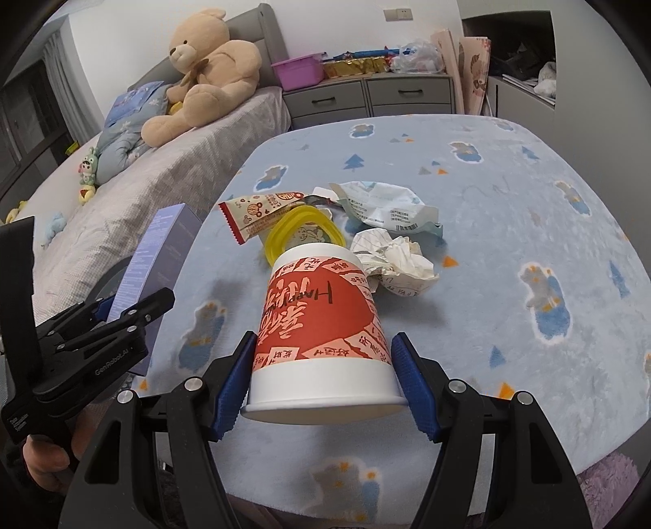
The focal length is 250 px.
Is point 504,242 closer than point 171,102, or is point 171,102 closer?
point 504,242

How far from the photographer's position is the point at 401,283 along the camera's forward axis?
6.51 inches

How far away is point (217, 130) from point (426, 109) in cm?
105.8

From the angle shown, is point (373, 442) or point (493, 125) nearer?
point (373, 442)

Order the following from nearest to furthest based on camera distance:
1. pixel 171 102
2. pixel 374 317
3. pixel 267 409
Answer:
1. pixel 267 409
2. pixel 374 317
3. pixel 171 102

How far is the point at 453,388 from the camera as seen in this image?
6.9 centimetres

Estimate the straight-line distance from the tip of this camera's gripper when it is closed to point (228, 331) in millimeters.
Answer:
145

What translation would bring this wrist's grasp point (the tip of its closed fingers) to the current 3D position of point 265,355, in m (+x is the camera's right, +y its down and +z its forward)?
(-0.024, -0.005, -0.040)

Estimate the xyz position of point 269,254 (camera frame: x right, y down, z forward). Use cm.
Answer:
(-5.5, -1.8, 24.1)

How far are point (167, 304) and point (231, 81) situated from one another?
4.394 feet

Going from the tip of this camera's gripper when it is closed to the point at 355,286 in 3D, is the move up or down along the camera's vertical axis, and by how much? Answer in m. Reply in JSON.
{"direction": "up", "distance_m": 0.030}

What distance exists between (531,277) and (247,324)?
28.7 centimetres

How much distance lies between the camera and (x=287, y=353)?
85mm

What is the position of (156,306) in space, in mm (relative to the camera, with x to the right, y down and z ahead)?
(-125, 25, 152)

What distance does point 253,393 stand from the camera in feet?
0.27

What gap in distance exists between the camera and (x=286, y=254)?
0.416ft

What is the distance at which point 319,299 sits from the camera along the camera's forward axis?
0.10 m

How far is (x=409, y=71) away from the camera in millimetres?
965

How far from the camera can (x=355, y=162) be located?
1.258ft

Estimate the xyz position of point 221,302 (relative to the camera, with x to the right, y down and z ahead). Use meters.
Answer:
(-0.116, 0.033, 0.259)

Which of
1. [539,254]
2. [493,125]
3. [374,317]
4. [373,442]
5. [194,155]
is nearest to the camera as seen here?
[374,317]

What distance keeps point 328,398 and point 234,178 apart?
0.49 metres

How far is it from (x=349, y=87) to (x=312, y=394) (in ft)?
4.68

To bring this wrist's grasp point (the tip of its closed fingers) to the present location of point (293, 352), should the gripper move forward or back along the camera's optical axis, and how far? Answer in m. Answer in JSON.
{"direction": "back", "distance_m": 0.045}

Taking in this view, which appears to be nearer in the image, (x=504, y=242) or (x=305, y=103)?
(x=504, y=242)

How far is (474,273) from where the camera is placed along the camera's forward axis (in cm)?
20.6

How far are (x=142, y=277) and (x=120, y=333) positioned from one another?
63 millimetres
